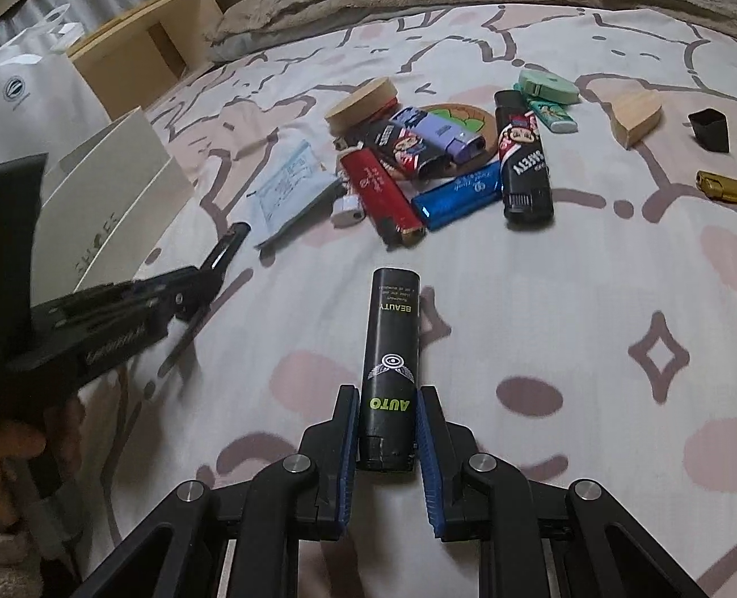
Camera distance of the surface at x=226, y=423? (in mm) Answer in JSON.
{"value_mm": 146}
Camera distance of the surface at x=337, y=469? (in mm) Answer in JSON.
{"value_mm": 76}
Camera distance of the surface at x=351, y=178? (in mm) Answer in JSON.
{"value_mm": 199}
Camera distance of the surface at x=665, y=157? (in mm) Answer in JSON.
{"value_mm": 145}
